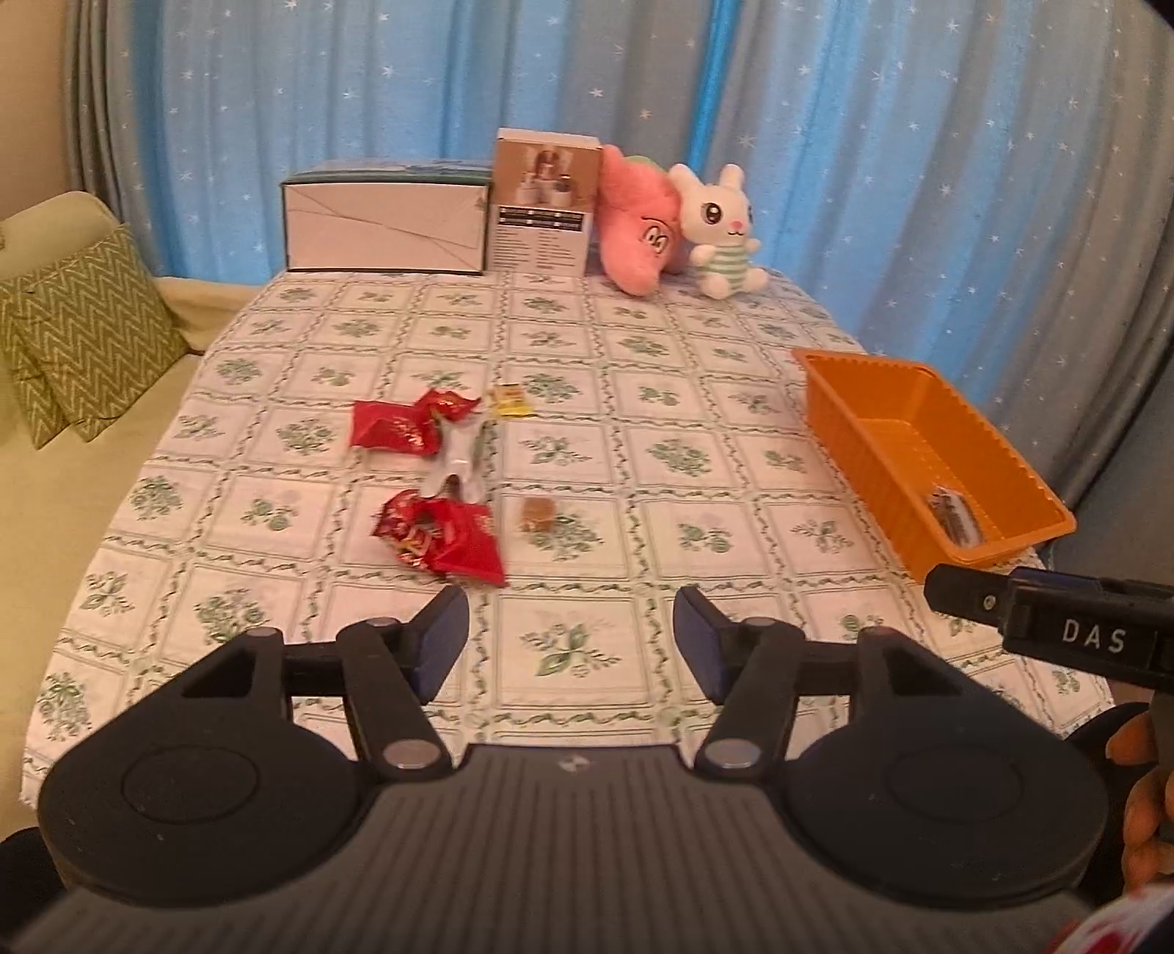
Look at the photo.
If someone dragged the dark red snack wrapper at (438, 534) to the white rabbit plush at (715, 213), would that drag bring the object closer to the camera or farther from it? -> farther
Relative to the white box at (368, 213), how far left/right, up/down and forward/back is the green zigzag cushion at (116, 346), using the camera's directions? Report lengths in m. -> 0.707 m to the left, 0.065 m down, 0.233 m forward
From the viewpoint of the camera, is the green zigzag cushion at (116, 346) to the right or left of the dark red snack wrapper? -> left
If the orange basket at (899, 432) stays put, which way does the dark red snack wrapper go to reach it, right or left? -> right
